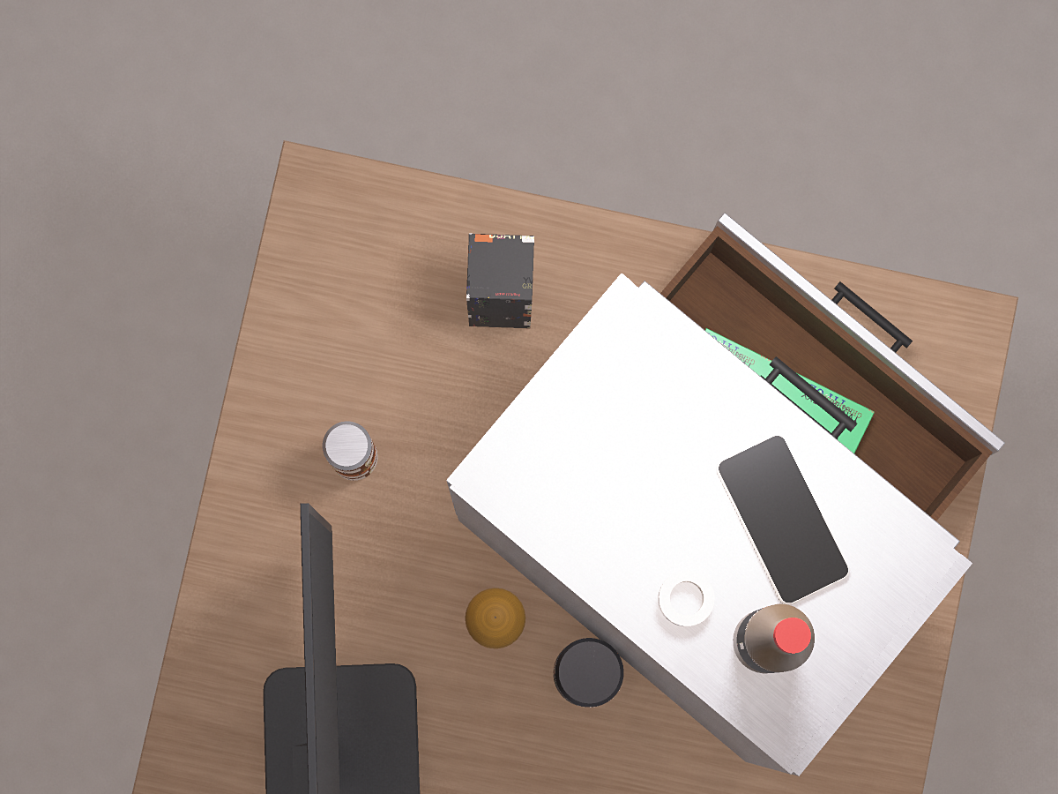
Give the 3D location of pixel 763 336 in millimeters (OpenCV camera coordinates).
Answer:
(264, -68, 2772)

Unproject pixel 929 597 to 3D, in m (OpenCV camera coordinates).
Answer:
(0.377, 0.189, 2.314)

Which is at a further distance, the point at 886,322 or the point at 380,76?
the point at 380,76

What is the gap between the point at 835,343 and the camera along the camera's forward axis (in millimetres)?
2719

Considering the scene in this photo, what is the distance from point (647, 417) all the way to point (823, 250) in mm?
1472

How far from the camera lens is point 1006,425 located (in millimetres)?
3715

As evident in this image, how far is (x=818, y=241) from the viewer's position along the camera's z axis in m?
3.747

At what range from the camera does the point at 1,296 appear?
372.5cm

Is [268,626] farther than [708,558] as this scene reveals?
Yes

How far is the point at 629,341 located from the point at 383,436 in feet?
1.679

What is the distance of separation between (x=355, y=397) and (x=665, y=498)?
0.565m

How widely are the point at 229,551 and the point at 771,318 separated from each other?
664mm

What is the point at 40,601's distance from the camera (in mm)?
3670

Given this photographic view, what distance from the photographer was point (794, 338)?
277.2cm

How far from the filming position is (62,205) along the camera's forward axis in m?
3.743

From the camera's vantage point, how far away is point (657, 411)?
2.333 m

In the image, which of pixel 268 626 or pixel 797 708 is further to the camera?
pixel 268 626

